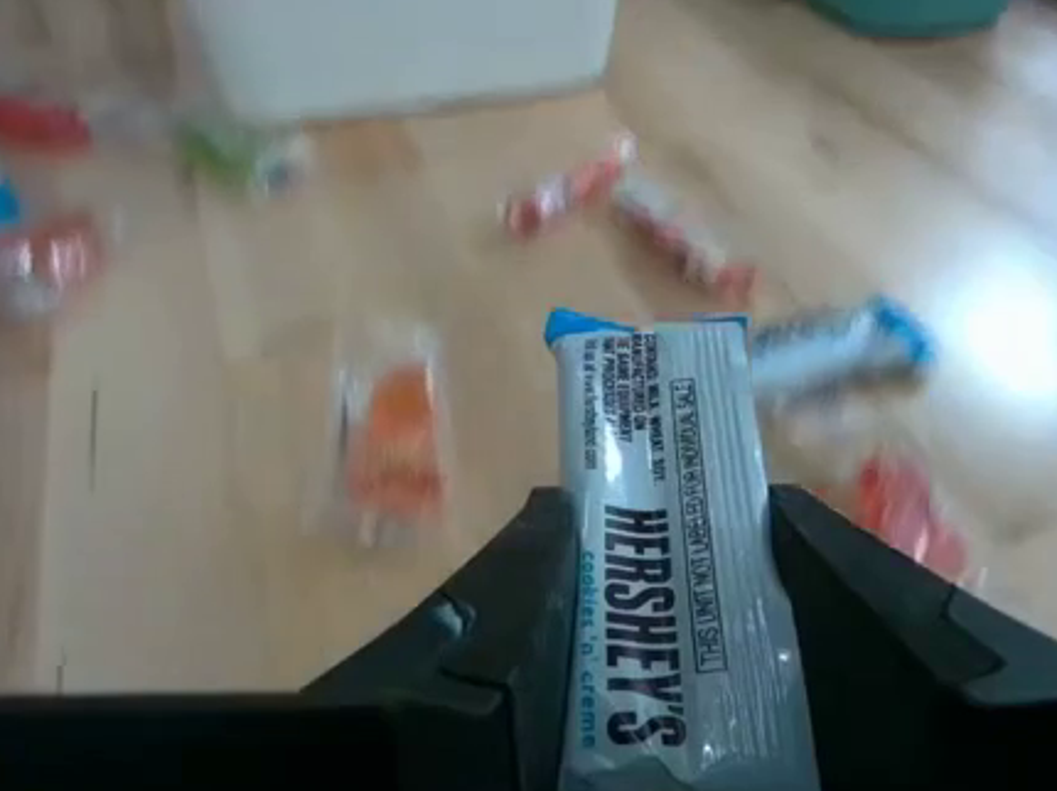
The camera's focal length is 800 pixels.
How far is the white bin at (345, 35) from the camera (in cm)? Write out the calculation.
Actual span ≈ 17.4 cm
Edges: (202, 40), (608, 40)
Span in the image = 608 - 202 = 406 px
Distance from the camera = focal length × actual span / span in the image = 800 × 17.4 / 406 = 34.3 cm
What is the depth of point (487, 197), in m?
0.310
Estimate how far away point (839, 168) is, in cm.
34.4
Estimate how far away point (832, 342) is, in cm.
23.8
